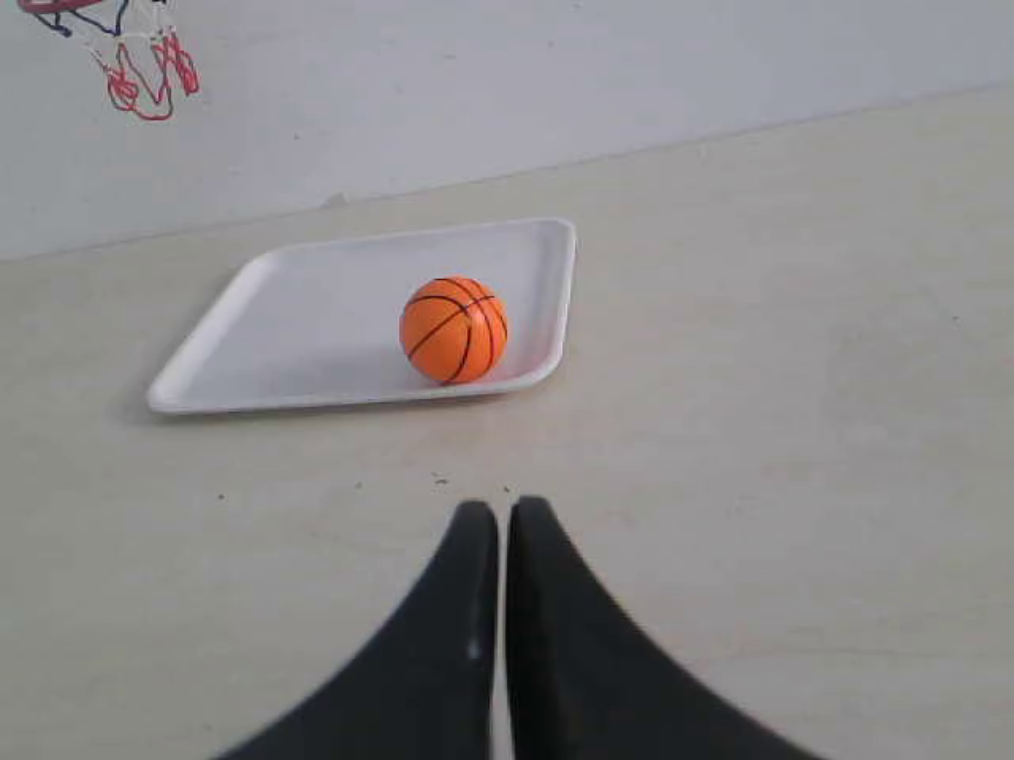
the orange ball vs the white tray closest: the orange ball
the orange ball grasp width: 2.3in
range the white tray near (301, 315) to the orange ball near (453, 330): 7.0in
